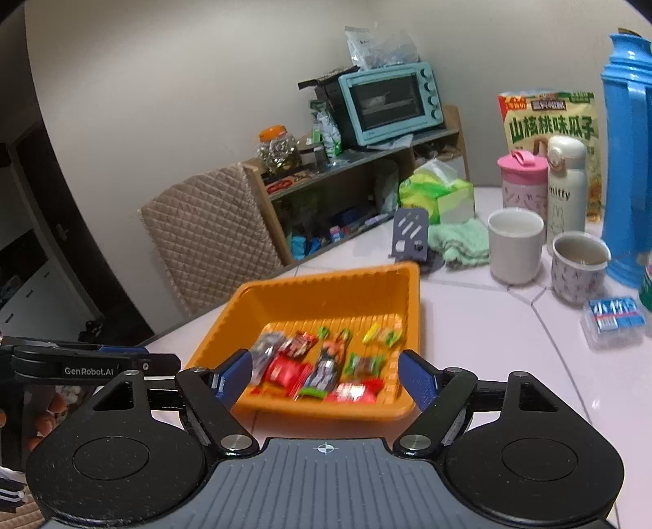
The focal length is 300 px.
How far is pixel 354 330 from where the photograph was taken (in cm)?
41.2

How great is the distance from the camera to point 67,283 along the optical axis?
222.0 cm

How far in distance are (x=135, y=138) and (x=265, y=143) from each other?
579 mm

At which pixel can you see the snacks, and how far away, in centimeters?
[322,362], 34.9 centimeters

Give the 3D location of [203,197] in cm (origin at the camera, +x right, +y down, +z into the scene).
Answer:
(-44.3, -30.8, 102.8)

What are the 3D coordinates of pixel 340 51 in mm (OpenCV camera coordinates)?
(74, -1104, 1157)

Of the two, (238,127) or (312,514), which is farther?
(238,127)

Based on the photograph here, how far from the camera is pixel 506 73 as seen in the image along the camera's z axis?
0.76 meters

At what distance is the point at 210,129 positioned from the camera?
1.12 metres

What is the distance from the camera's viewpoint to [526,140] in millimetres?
425

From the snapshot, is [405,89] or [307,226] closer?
[405,89]

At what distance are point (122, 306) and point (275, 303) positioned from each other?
2906mm

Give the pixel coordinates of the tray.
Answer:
(326, 293)

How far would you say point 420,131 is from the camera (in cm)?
116.6

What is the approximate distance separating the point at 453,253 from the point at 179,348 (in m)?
0.50

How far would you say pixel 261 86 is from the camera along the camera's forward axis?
43.85 inches

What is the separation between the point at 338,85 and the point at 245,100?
41.6 centimetres

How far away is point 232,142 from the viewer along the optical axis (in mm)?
1173
